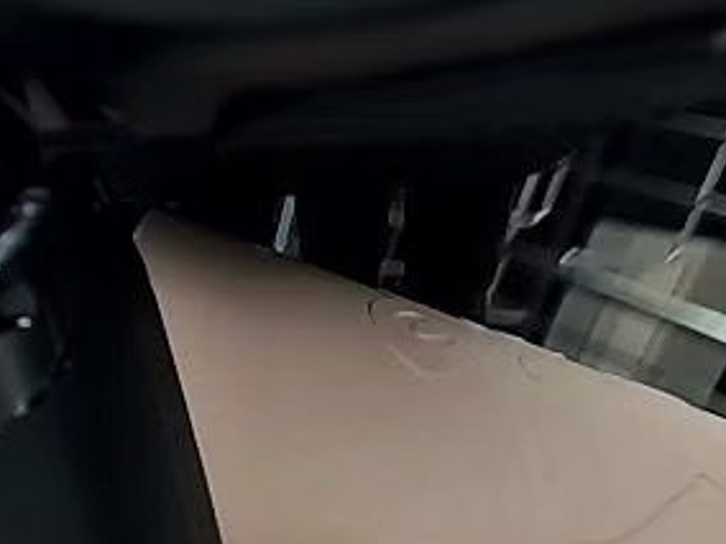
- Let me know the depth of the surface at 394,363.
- 9.8 centimetres
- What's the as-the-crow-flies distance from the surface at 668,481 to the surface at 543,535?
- 2.0 centimetres
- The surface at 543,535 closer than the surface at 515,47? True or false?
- false
